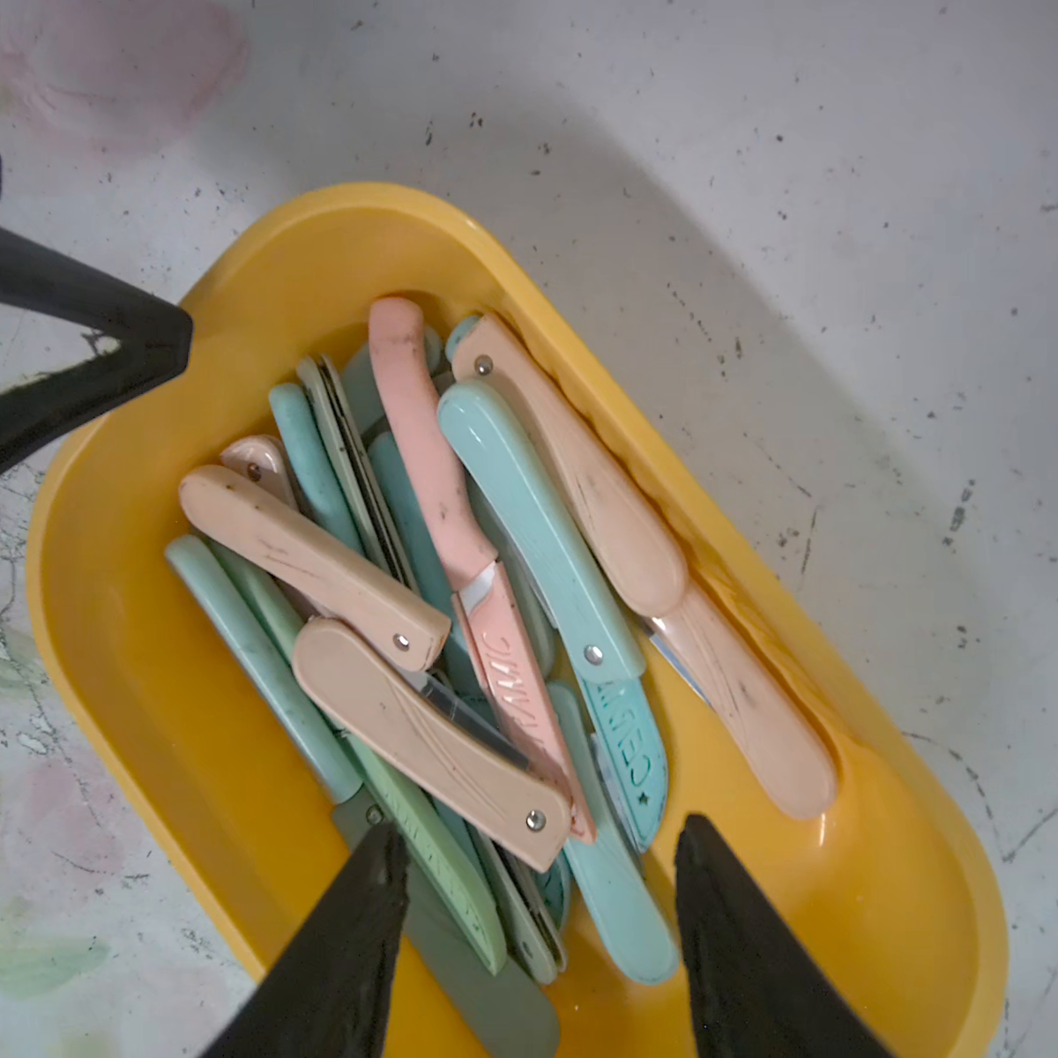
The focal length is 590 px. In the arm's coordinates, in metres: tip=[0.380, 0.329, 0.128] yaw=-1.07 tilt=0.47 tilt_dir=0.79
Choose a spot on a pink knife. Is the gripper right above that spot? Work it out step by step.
Pink knife: at (506, 666)
Where the gripper would land: (577, 683)
Error right in the image ~ -0.023 m
Error up in the image ~ 0.007 m
Image right, in the arm's axes = (cos(yaw), sin(yaw)) = (cos(-1.07), sin(-1.07)) = (0.480, -0.877)
Image up, in the arm's axes = (-sin(yaw), cos(yaw)) = (0.877, 0.480)
Move = error right * image right + error up * image up = -0.023 * (0.480, -0.877) + 0.007 * (0.877, 0.480) = (-0.005, 0.024) m
Target = tip + move = (0.380, 0.329) + (-0.005, 0.024) = (0.375, 0.353) m
Distance to move = sqrt((-0.005)**2 + 0.024**2) = 0.025 m
Lined up (within 0.02 m)? 0.025 >= 0.02, so no
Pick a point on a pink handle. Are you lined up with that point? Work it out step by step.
Pink handle: at (394, 317)
Where the gripper would land: (577, 683)
Error right in the image ~ -0.056 m
Error up in the image ~ 0.107 m
Image right, in the arm's axes = (cos(yaw), sin(yaw)) = (cos(-1.07), sin(-1.07)) = (0.480, -0.877)
Image up, in the arm's axes = (-sin(yaw), cos(yaw)) = (0.877, 0.480)
Move = error right * image right + error up * image up = -0.056 * (0.480, -0.877) + 0.107 * (0.877, 0.480) = (0.067, 0.100) m
Target = tip + move = (0.380, 0.329) + (0.067, 0.100) = (0.447, 0.429) m
Distance to move = sqrt(0.067**2 + 0.100**2) = 0.120 m
Lined up (within 0.02 m)? 0.120 >= 0.02, so no
